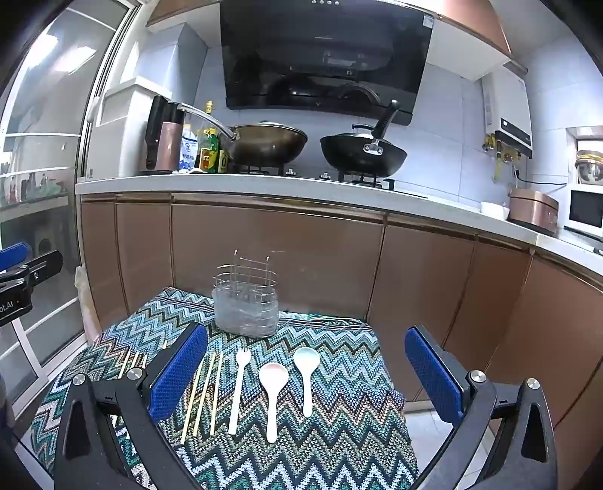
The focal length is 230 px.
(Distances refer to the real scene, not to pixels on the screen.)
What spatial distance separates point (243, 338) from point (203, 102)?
3.931 feet

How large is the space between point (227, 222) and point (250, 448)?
48.7cm

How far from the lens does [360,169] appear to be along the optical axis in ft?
2.370

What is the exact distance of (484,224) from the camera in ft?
1.639

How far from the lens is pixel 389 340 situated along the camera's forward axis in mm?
627

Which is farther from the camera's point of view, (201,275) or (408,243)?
(201,275)

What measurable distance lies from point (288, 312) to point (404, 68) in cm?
103.1

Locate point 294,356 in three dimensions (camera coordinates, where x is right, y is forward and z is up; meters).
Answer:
(-0.023, 0.411, -0.187)

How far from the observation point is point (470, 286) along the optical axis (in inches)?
22.25

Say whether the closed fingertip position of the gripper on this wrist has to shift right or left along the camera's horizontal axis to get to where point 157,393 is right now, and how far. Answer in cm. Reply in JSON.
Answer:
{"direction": "left", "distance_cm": 5.5}

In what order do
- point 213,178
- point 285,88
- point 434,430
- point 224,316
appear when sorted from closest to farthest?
point 224,316
point 213,178
point 434,430
point 285,88

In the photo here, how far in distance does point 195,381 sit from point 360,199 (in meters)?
0.500

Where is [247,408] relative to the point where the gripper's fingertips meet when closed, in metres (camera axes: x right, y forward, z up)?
(-0.091, 0.165, -0.196)

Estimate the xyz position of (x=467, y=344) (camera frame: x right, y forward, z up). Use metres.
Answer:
(0.557, 0.624, -0.304)

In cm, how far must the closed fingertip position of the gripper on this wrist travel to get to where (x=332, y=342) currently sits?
39.3

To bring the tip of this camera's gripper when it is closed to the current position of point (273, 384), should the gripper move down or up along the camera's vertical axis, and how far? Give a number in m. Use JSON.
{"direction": "down", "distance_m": 0.174}

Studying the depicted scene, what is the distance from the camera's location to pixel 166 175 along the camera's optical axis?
0.518 m

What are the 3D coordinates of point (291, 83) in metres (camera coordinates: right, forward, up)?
(-0.067, 0.818, 0.768)

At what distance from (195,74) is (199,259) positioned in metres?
1.067

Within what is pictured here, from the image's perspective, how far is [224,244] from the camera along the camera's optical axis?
57.0 centimetres

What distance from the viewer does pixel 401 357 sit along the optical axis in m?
0.645

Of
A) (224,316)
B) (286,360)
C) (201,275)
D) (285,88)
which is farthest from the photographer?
(285,88)

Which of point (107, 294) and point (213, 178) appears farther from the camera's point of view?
point (107, 294)

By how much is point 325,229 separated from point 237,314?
0.276 metres

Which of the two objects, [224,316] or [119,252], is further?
[119,252]

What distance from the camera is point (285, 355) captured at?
1.429ft

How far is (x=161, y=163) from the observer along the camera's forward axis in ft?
1.896
